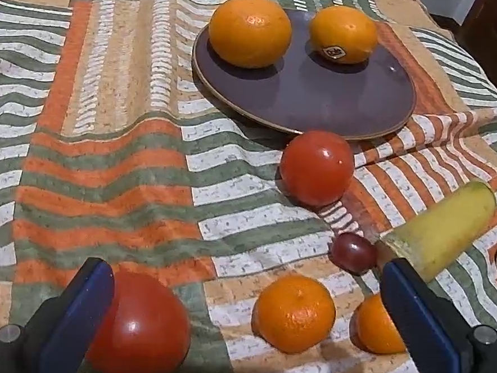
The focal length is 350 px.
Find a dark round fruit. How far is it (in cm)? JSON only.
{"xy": [353, 252], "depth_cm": 17.9}
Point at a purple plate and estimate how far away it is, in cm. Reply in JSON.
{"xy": [303, 101], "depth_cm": 27.1}
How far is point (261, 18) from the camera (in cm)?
25.1
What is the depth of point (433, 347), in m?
0.07
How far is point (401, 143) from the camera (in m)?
0.24
